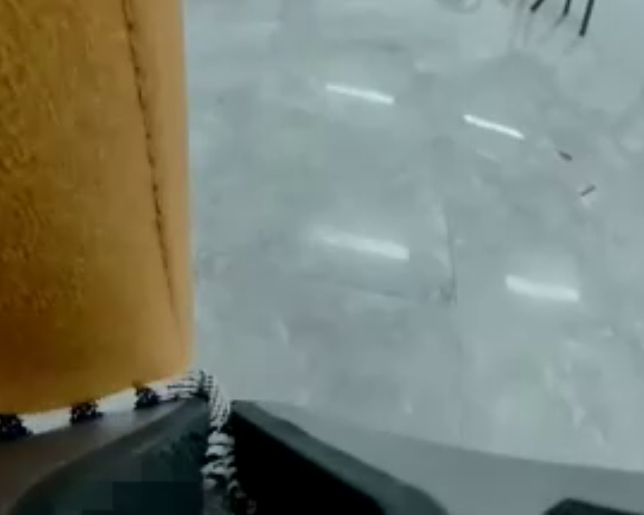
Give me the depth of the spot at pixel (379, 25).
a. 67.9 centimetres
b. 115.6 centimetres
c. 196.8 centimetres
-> b. 115.6 centimetres
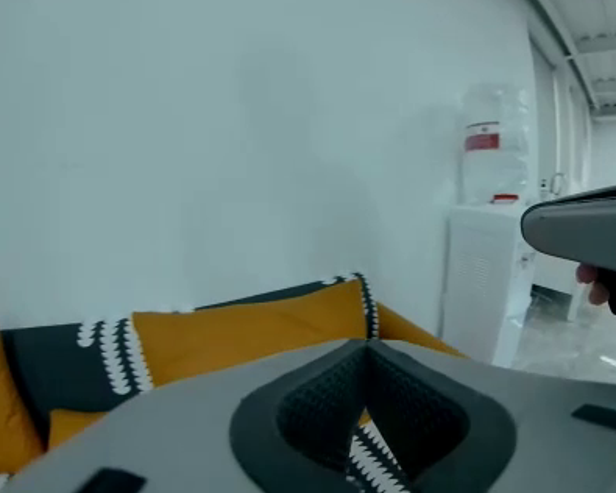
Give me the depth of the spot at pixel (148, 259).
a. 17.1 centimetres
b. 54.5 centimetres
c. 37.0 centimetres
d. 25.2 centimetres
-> b. 54.5 centimetres
